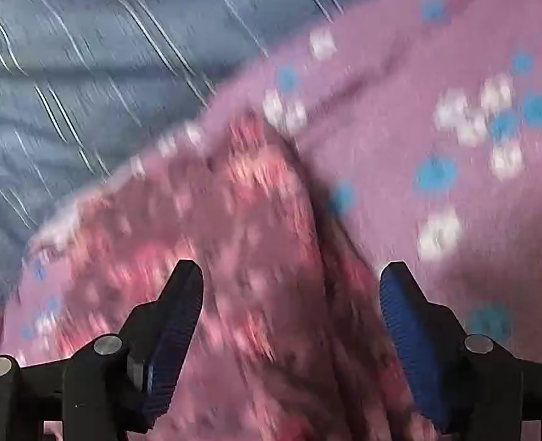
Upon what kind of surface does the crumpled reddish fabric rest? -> On a purple floral cloth
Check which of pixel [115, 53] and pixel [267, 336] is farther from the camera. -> Pixel [115, 53]
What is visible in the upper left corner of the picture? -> Blue-grey fabric with pale lines
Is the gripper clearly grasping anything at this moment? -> No, its two fingers are apart and do not appear to be grasping anything.
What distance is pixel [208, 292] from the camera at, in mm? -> 203 millimeters
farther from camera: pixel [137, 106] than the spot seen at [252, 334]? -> Yes
